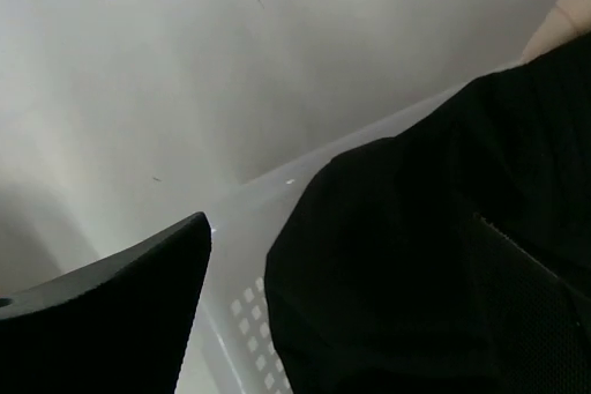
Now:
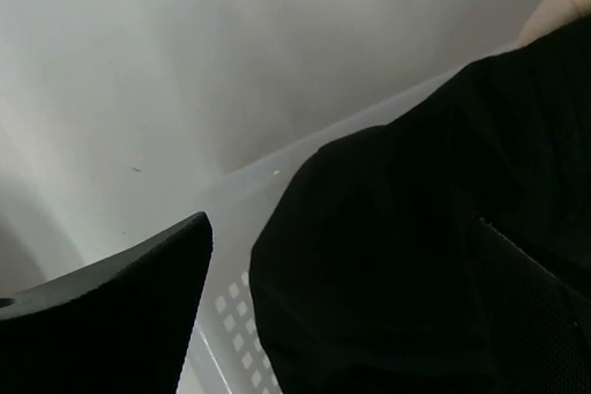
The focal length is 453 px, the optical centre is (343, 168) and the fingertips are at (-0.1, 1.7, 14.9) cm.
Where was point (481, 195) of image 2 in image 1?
[485, 203]
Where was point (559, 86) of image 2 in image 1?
[557, 101]
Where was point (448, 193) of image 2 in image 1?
[453, 201]
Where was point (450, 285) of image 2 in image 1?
[457, 288]
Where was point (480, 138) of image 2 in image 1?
[483, 150]
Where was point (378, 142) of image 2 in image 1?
[386, 153]
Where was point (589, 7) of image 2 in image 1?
[587, 27]
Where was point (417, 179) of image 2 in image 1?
[424, 188]
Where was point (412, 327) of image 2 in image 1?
[421, 327]
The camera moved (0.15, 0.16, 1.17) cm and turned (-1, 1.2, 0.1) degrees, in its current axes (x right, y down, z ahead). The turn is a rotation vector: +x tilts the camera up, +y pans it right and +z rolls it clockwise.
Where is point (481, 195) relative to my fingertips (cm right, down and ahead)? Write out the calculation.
In image 1: (485, 203)
Lens distortion: small
Corrected for the turn = (485, 203) rotated by (1, -1.2, -0.1) degrees = (475, 195)
Disparity in x = 475 - 481 = -6 px, too small to triangulate
Estimated depth ≈ 15.1 cm
Right of the camera = (x - centre x) × depth / focal length = (481 - 343) × 15.1 / 453 = 4.6 cm
Down from the camera = (y - centre y) × depth / focal length = (195 - 168) × 15.1 / 453 = 0.9 cm
From the fingertips = (right, down, depth) - fingertips = (4.6, 0.9, 15.1) - (-0.1, 1.7, 14.9) = (4.7, -0.8, 0.2) cm
Would the fingertips close on that exact spot? maybe
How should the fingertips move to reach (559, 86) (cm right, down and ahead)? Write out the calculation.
In image 1: (557, 101)
Lens distortion: small
Corrected for the turn = (557, 101) rotated by (1, -1.2, -0.1) degrees = (546, 93)
Disparity in x = 546 - 559 = -13 px
Pixels from centre = 546 - 343 = 203 px
Depth = (focal length × move right - pixels from centre × move ahead) / disparity = (453 × 0.15 - 203 × 1.17) / (-13) = (67.95 - 237.51) / (-13) = -169.56 / (-13) = 13.0 cm
Right of the camera = (x - centre x) × depth / focal length = (559 - 343) × 13.0 / 453 = 6.2 cm
Down from the camera = (y - centre y) × depth / focal length = (86 - 168) × 13.0 / 453 = -2.4 cm
From the fingertips = (right, down, depth) - fingertips = (6.2, -2.4, 13.0) - (-0.1, 1.7, 14.9) = (6.3, -4.1, -1.9) cm
Would the fingertips close on that exact spot? no
